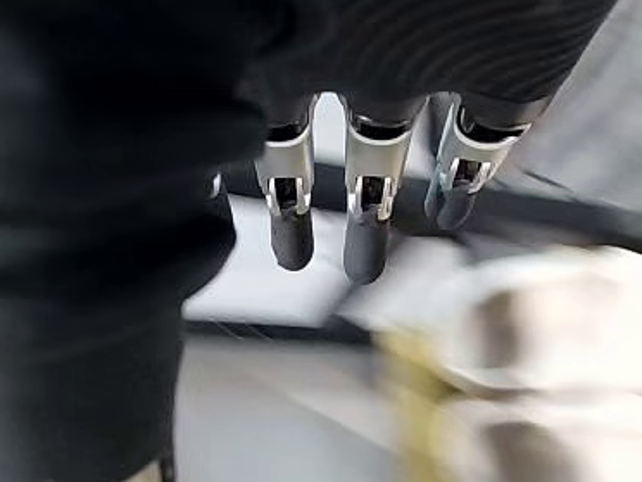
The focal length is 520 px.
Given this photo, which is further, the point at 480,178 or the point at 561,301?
the point at 561,301

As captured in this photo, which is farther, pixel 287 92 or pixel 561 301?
pixel 561 301

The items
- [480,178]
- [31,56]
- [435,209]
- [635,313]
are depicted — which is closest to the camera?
[31,56]

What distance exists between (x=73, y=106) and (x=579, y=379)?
363mm

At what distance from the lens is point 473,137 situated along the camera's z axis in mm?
127

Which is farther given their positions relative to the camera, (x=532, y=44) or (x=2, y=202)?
(x=532, y=44)

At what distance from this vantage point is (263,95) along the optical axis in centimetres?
7.4

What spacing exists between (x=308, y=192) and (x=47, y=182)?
0.342 ft

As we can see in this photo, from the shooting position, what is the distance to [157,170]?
0.160ft

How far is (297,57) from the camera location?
66 millimetres

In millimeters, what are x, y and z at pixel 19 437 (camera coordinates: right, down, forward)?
(-30, 19, 50)

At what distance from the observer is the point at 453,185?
152mm

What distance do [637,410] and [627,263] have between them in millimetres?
94

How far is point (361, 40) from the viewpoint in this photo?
6.9cm

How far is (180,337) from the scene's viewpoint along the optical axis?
63 millimetres

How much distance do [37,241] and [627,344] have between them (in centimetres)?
33.7

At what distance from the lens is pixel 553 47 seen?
7.7cm

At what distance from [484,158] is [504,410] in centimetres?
30.8

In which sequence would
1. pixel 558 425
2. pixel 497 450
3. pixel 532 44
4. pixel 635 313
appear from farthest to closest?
pixel 497 450 > pixel 558 425 > pixel 635 313 > pixel 532 44

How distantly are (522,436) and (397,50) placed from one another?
37.5 centimetres

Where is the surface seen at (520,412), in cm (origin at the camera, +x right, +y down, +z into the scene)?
(14.8, 12.7, 37.5)

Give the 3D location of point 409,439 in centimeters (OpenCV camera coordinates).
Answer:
(8.7, 19.6, 49.4)

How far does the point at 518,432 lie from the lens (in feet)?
1.241
